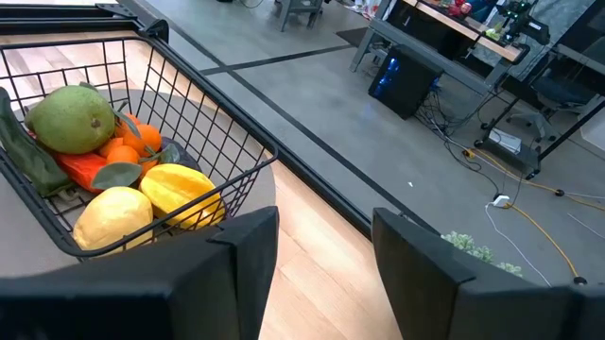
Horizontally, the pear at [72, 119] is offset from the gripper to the left.
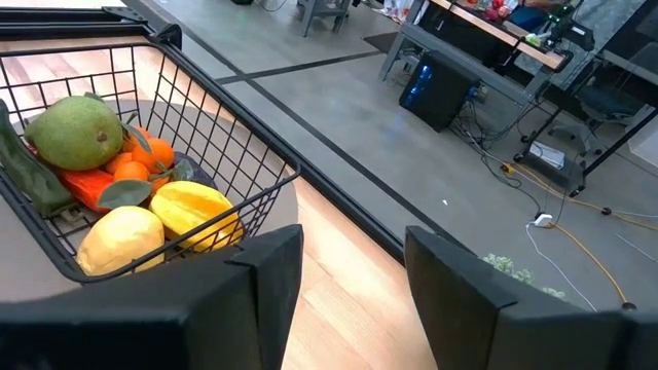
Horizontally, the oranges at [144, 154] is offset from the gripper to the left.
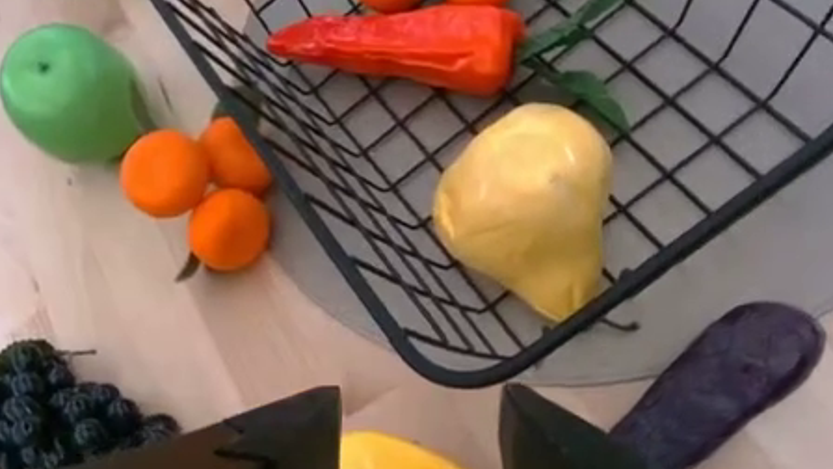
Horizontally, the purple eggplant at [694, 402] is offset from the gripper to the right.
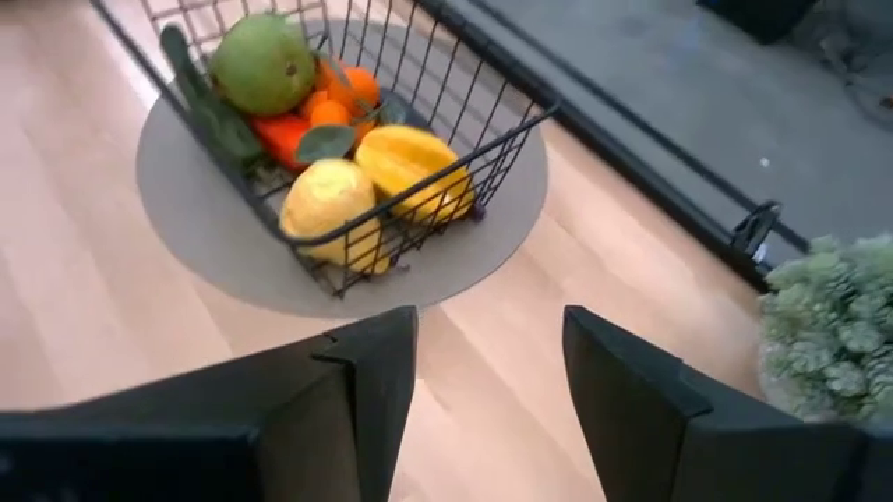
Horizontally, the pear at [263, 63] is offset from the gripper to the left.
